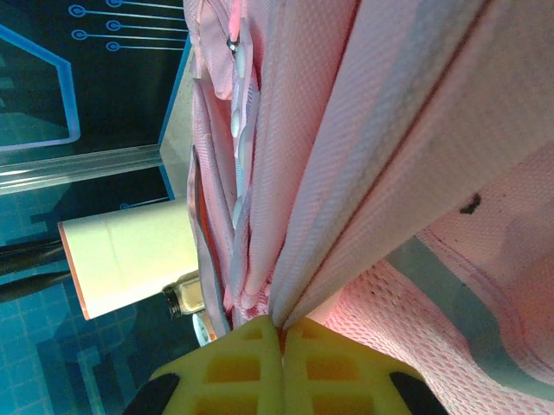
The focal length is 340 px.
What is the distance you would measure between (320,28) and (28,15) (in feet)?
1.50

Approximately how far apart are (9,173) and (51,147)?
9.4 centimetres

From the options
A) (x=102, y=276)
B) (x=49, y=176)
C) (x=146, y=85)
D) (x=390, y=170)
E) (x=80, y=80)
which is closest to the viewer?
(x=390, y=170)

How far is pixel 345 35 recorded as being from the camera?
6.5cm

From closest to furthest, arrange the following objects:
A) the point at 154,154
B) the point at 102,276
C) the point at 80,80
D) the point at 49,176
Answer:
the point at 102,276, the point at 80,80, the point at 49,176, the point at 154,154

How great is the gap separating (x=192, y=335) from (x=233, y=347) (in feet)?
2.27

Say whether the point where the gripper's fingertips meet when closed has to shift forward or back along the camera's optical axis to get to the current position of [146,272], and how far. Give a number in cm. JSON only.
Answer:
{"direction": "forward", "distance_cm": 36.0}

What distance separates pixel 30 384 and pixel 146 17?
2.021 feet

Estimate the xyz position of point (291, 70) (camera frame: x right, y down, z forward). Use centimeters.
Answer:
(0.3, -2.9, 7.0)

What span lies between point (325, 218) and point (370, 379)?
0.03m

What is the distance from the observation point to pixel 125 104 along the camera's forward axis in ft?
1.90

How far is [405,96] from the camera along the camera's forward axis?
51mm

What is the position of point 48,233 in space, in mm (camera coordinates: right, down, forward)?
(-441, 44, 646)

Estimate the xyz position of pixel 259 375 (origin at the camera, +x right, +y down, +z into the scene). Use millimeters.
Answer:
(-4, 34, 69)

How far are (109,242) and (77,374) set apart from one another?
0.34 m

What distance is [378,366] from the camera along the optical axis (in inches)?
2.56

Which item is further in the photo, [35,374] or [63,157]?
[63,157]

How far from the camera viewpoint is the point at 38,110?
520 millimetres

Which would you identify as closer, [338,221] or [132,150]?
[338,221]

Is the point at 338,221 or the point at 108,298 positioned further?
the point at 108,298

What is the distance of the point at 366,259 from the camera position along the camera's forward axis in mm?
67

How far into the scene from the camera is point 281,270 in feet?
0.26

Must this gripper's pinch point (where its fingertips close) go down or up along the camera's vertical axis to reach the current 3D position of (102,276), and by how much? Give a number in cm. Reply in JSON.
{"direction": "down", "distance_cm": 4.8}

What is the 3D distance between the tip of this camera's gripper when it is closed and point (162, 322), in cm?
66.6

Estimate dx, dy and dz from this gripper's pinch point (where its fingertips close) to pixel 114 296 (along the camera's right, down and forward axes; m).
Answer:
(-0.211, 0.076, 0.338)

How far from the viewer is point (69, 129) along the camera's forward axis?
59.2 centimetres

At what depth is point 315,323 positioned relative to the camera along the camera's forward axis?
0.09 metres
